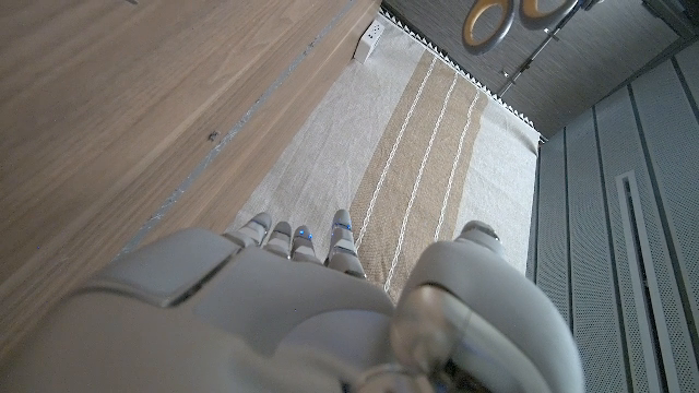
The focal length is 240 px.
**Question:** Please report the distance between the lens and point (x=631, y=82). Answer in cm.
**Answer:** That's 172.2 centimeters.

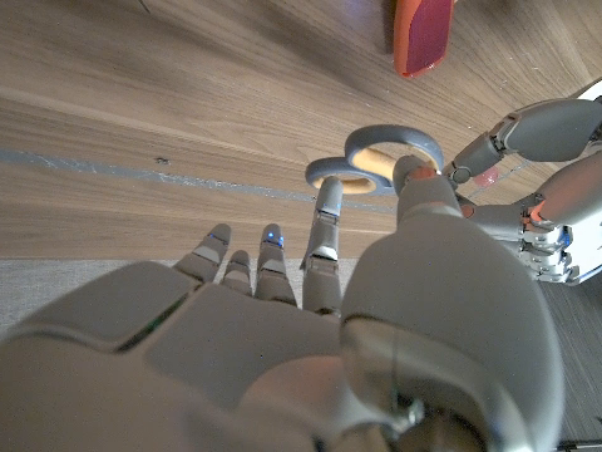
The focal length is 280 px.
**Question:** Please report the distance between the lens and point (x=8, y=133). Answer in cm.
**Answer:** That's 28.5 centimeters.

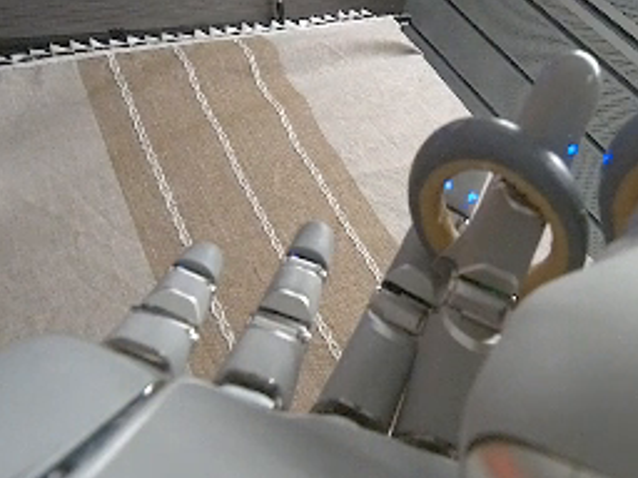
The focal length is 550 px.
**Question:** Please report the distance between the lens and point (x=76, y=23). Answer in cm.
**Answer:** That's 192.4 centimeters.

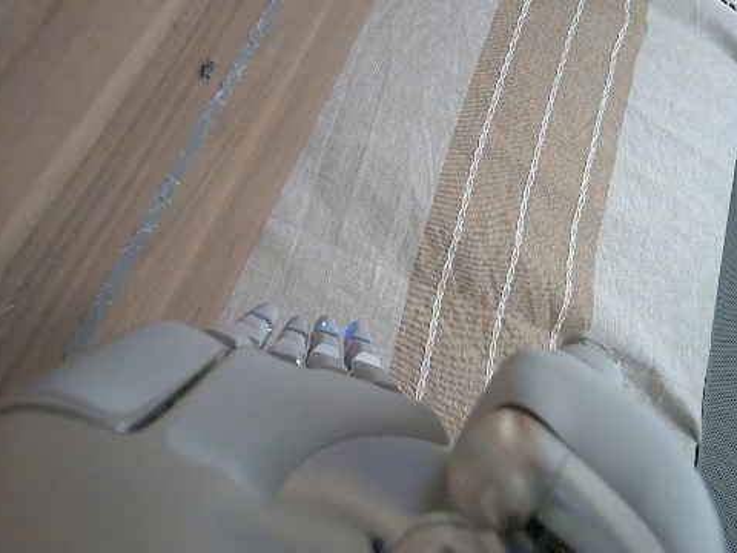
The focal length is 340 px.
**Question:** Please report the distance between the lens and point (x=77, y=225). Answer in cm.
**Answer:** That's 18.4 centimeters.

